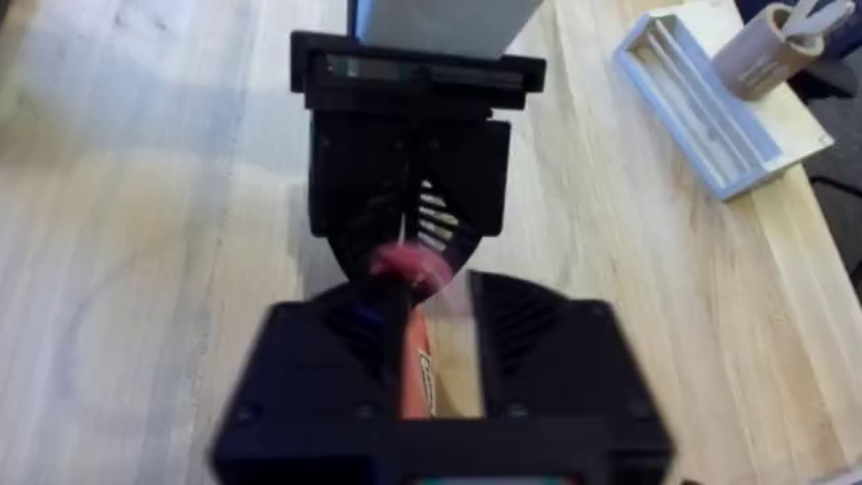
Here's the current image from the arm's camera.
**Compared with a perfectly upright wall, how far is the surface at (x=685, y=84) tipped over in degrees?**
approx. 15 deg

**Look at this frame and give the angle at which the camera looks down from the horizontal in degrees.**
approx. 61 deg

